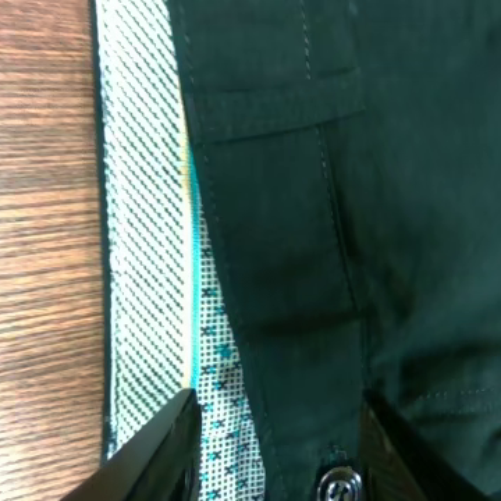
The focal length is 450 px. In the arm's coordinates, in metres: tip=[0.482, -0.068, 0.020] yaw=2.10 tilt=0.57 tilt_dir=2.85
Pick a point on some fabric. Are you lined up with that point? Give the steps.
Fabric: pixel (466, 206)
Where the gripper would land: (237, 373)
Error right in the image ≈ 0.079 m
Error up in the image ≈ 0.045 m
Image right, in the arm's axes = (cos(yaw), sin(yaw)) = (cos(2.10), sin(2.10)) = (-0.505, 0.863)
Image up, in the arm's axes = (-sin(yaw), cos(yaw)) = (-0.863, -0.505)
Move = error right × image right + error up × image up = 0.079 × (-0.505, 0.863) + 0.045 × (-0.863, -0.505) = (-0.079, 0.045) m
Goal = tip + move = (0.482, -0.068) + (-0.079, 0.045) = (0.403, -0.023) m
Length of the move = √((-0.079)² + 0.045²) = 0.091 m
Lined up (within 0.02 m)? 0.091 ≥ 0.02, so no
